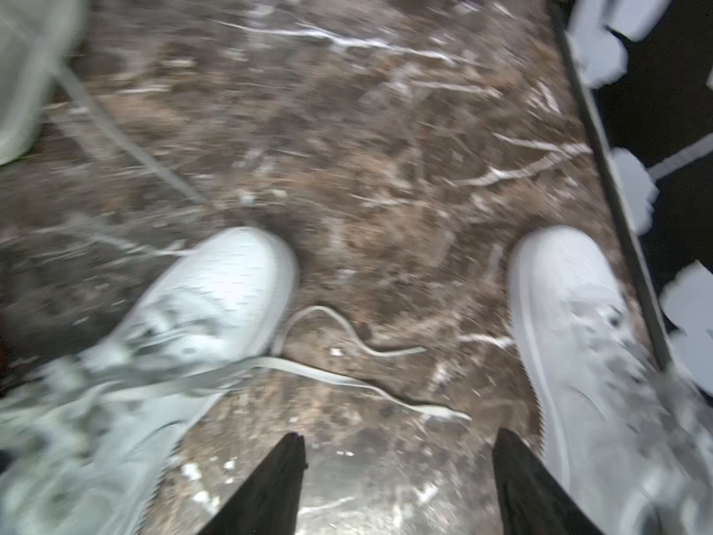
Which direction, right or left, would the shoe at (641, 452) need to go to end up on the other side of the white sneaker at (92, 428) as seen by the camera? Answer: left
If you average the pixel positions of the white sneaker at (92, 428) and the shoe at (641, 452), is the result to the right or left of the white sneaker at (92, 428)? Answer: right
